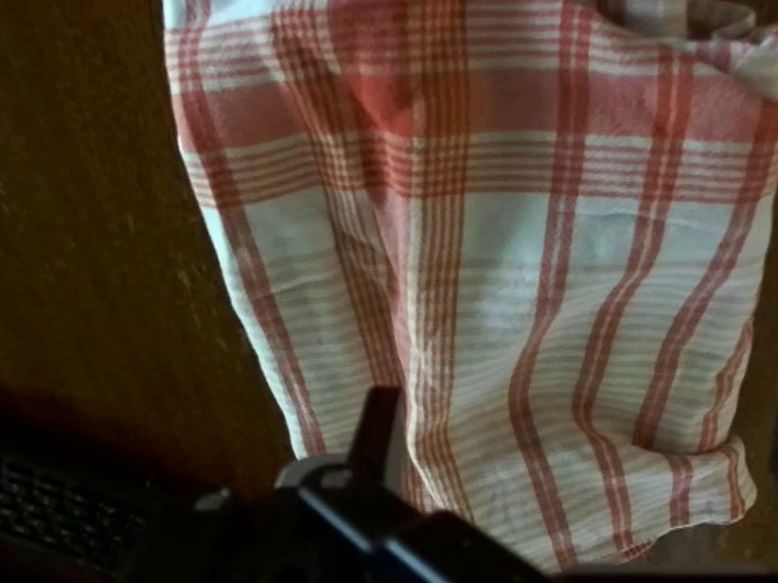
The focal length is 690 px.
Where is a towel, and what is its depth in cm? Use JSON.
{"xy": [484, 165], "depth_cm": 21.5}
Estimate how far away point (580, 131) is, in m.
0.21
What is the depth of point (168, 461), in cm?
44.1
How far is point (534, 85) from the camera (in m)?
0.20
